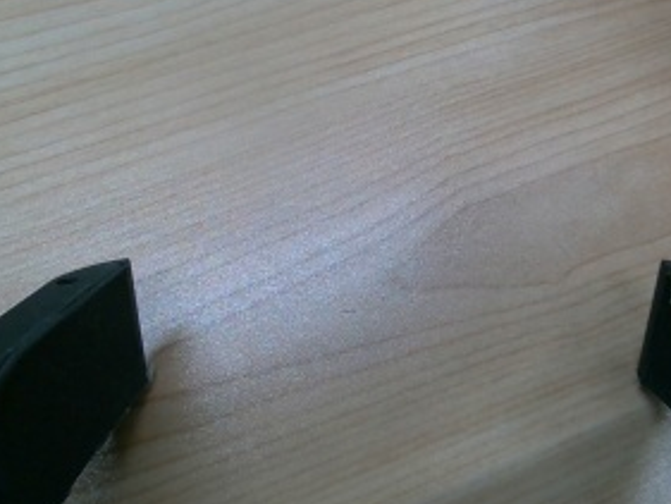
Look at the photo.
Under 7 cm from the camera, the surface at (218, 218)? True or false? false
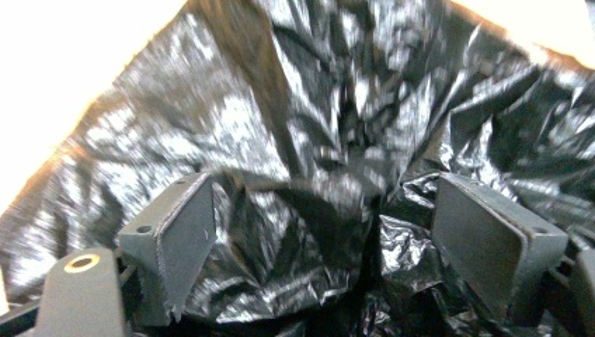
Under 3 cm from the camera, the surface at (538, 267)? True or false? false
